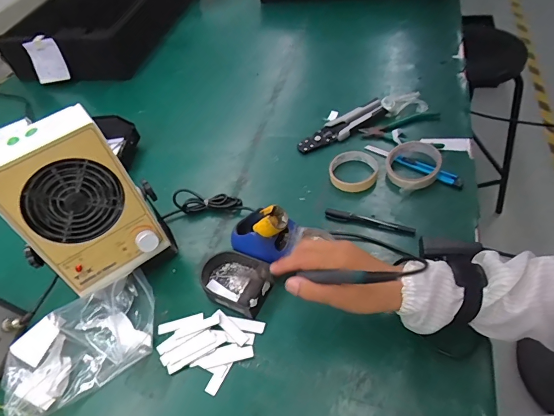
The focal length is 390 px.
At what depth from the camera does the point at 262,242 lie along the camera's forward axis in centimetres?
54.2

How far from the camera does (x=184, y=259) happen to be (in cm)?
60.6

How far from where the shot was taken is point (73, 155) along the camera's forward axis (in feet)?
1.475

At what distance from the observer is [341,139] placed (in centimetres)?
71.9

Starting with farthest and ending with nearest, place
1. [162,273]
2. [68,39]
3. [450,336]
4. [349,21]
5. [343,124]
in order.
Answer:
[349,21]
[68,39]
[343,124]
[162,273]
[450,336]

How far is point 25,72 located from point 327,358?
1.032m

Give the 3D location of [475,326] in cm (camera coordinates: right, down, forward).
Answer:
(22.4, 13.4, 43.4)

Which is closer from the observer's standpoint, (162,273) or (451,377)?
(451,377)

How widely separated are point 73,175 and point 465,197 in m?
0.544

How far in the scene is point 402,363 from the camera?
0.458 metres

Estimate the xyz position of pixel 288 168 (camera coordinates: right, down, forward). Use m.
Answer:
(0.020, -0.072, 0.693)

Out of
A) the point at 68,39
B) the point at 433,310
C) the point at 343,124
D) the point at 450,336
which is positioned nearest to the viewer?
the point at 433,310

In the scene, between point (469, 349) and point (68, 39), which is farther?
point (68, 39)

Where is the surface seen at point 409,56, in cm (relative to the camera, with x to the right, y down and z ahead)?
(29.5, -33.6, 85.8)

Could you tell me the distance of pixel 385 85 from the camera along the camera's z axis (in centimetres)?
83.1

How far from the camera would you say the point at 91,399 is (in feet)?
1.585

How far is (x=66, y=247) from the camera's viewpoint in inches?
19.06

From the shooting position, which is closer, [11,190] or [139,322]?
[11,190]

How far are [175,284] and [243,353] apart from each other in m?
0.158

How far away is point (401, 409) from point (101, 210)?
1.412ft

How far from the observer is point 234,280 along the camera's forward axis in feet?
1.840

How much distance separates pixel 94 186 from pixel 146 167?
0.290m

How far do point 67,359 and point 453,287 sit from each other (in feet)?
1.613
